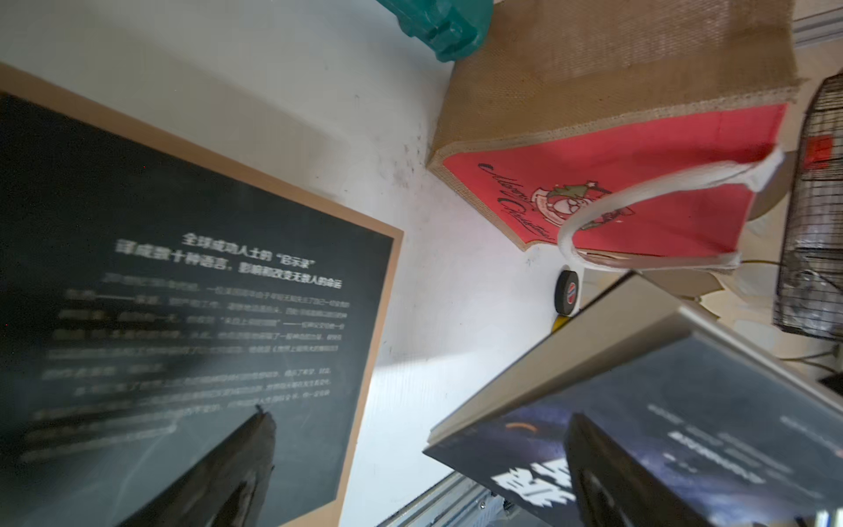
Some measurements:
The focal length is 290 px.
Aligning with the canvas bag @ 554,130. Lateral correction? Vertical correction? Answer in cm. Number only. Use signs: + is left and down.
-9.9, -7.2
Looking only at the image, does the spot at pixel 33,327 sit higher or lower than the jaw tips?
higher
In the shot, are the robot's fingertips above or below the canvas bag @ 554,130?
below
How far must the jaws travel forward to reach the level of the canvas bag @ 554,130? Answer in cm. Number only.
17.0
